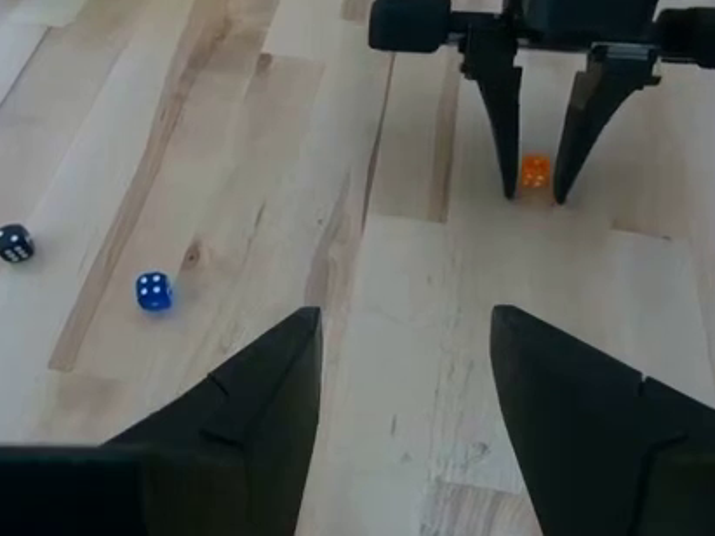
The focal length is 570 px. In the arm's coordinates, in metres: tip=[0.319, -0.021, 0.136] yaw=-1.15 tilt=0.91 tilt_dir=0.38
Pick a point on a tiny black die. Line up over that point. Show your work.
Tiny black die: at (11, 244)
Where the gripper would land: (370, 465)
Error right in the image ≈ -0.175 m
Error up in the image ≈ 0.098 m
Image right, in the arm's axes = (cos(yaw), sin(yaw)) = (cos(-1.15), sin(-1.15)) = (0.408, -0.913)
Image up, in the arm's axes = (-sin(yaw), cos(yaw)) = (0.913, 0.408)
Move = error right · image right + error up · image up = -0.175 · (0.408, -0.913) + 0.098 · (0.913, 0.408) = (0.018, 0.200) m
Goal = tip + move = (0.319, -0.021) + (0.018, 0.200) = (0.337, 0.179) m
Length of the move = √(0.018² + 0.200²) = 0.201 m
Lined up to begin with (within 0.02 m)? 0.201 ≥ 0.02, so no
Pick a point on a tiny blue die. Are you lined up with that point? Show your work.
Tiny blue die: at (153, 293)
Where the gripper would land: (370, 465)
Error right in the image ≈ -0.101 m
Error up in the image ≈ 0.073 m
Image right, in the arm's axes = (cos(yaw), sin(yaw)) = (cos(-1.15), sin(-1.15)) = (0.408, -0.913)
Image up, in the arm's axes = (-sin(yaw), cos(yaw)) = (0.913, 0.408)
Move = error right · image right + error up · image up = -0.101 · (0.408, -0.913) + 0.073 · (0.913, 0.408) = (0.025, 0.122) m
Goal = tip + move = (0.319, -0.021) + (0.025, 0.122) = (0.344, 0.101) m
Length of the move = √(0.025² + 0.122²) = 0.125 m
Lined up (within 0.02 m)? 0.125 ≥ 0.02, so no
